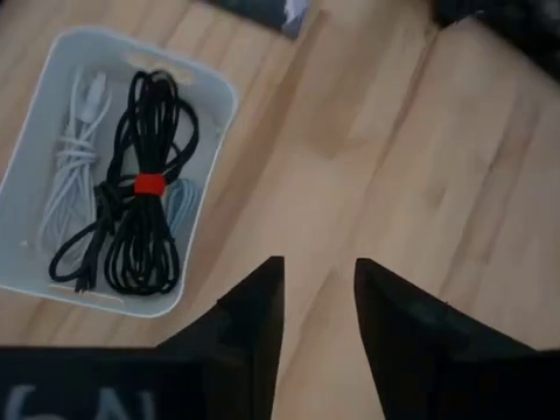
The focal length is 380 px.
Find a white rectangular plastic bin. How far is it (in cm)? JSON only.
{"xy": [92, 48], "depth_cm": 28.9}
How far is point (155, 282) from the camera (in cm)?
30.3
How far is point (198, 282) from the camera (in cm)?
36.0
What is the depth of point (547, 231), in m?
0.49
